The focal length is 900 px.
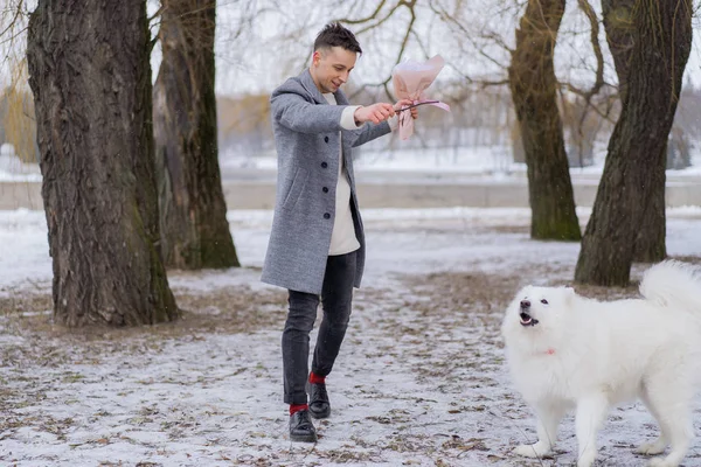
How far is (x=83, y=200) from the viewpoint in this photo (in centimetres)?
742

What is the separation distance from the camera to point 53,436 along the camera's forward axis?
455cm

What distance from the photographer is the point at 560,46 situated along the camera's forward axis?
481 inches

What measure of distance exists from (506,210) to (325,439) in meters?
20.8

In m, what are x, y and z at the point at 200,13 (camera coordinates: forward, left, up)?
(10.62, 1.76, 2.59)

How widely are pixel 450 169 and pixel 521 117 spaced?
39017 millimetres

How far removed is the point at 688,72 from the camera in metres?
10.1

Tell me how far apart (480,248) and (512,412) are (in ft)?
32.9

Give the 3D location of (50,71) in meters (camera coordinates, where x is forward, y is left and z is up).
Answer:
(7.32, 2.43, 1.31)

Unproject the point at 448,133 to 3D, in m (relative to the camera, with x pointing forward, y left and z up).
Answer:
(66.12, -7.13, 7.30)

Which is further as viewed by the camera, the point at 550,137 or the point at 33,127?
the point at 550,137

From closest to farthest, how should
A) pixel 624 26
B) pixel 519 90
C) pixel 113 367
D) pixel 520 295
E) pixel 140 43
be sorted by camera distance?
pixel 520 295 → pixel 113 367 → pixel 140 43 → pixel 624 26 → pixel 519 90

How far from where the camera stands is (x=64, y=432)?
462cm

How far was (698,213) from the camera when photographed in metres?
21.6

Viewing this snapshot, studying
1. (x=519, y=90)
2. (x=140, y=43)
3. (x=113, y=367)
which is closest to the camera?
(x=113, y=367)

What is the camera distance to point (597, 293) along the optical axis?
9.43 m

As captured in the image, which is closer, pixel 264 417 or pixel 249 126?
pixel 264 417

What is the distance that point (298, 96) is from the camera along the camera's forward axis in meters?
4.30

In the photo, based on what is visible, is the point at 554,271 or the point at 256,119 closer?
the point at 554,271

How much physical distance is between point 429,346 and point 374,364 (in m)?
0.82

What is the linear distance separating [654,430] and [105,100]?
4993 mm

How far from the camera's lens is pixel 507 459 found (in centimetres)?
417

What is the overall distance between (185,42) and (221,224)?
2485mm
